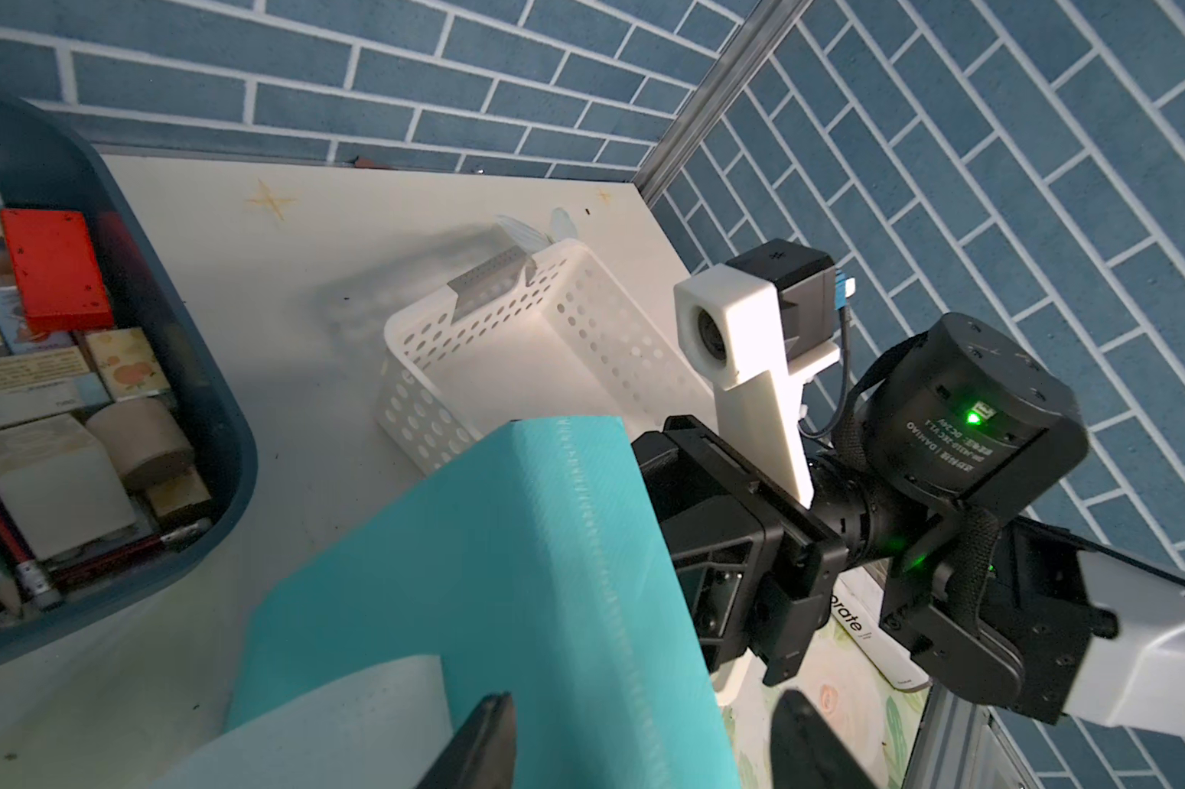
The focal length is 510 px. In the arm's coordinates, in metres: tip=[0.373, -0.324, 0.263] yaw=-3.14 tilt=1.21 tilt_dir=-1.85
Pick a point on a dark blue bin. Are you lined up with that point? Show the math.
Dark blue bin: at (49, 154)
Going straight down, the gripper lands at: (338, 779)
Gap right in the picture ≈ -0.224 m
Gap up in the picture ≈ 0.235 m
Picture right, in the arm's axes = (cos(yaw), sin(yaw)) = (cos(-3.14), sin(-3.14)) = (-1.000, -0.002)
Picture up, in the arm's axes = (-sin(yaw), cos(yaw)) = (0.002, -1.000)
Move = gap right × picture right + gap up × picture up = -0.224 × (-1.000, -0.002) + 0.235 × (0.002, -1.000) = (0.224, -0.235) m
Goal = tip + move = (0.373, -0.324) + (0.224, -0.235) = (0.597, -0.559) m
Length of the move = √(0.224² + (-0.235)²) = 0.325 m
Lined up (within 0.02 m)? 0.325 ≥ 0.02, so no
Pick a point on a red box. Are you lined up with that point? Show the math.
Red box: at (59, 278)
Going straight down, the gripper lands at: (338, 779)
Gap right in the picture ≈ -0.196 m
Gap up in the picture ≈ 0.184 m
Picture right, in the arm's axes = (cos(yaw), sin(yaw)) = (cos(-3.14), sin(-3.14)) = (-1.000, -0.002)
Picture up, in the arm's axes = (-sin(yaw), cos(yaw)) = (0.002, -1.000)
Move = gap right × picture right + gap up × picture up = -0.196 × (-1.000, -0.002) + 0.184 × (0.002, -1.000) = (0.196, -0.184) m
Goal = tip + move = (0.373, -0.324) + (0.196, -0.184) = (0.569, -0.508) m
Length of the move = √(0.196² + (-0.184)²) = 0.269 m
Lined up (within 0.02 m)? 0.269 ≥ 0.02, so no
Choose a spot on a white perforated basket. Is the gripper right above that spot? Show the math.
White perforated basket: at (529, 339)
Going straight down, the gripper lands at: (338, 779)
Gap right in the picture ≈ 0.054 m
Gap up in the picture ≈ 0.312 m
Picture right, in the arm's axes = (cos(yaw), sin(yaw)) = (cos(-3.14), sin(-3.14)) = (-1.000, -0.002)
Picture up, in the arm's axes = (-sin(yaw), cos(yaw)) = (0.002, -1.000)
Move = gap right × picture right + gap up × picture up = 0.054 × (-1.000, -0.002) + 0.312 × (0.002, -1.000) = (-0.053, -0.312) m
Goal = tip + move = (0.373, -0.324) + (-0.053, -0.312) = (0.320, -0.636) m
Length of the move = √((-0.053)² + (-0.312)²) = 0.316 m
Lined up (within 0.02 m)? 0.316 ≥ 0.02, so no
